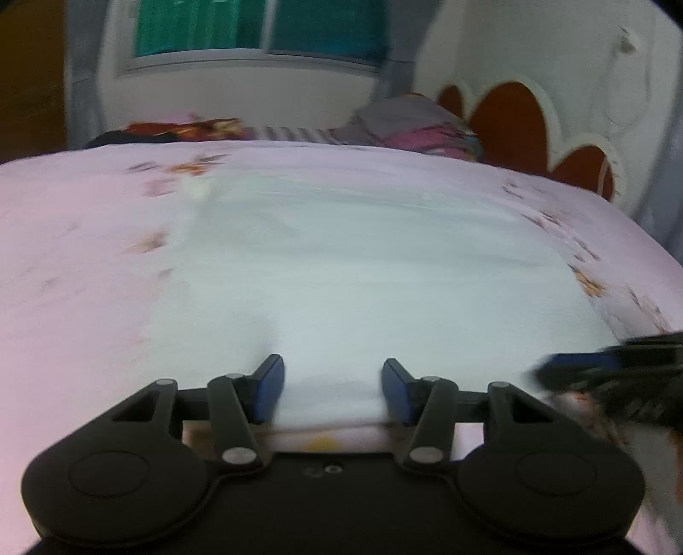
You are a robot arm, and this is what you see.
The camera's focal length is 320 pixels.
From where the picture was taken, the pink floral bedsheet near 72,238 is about 8.0 in away.
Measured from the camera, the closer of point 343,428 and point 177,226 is point 343,428.
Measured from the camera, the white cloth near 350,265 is 9.2 in away.
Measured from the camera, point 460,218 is 13.6 in away.
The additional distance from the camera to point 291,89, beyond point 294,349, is 53.5 in.
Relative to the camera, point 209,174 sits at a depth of 12.8 in.
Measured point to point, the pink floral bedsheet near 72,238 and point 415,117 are 59.7 in apart.
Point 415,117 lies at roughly 52.6 in from the camera.
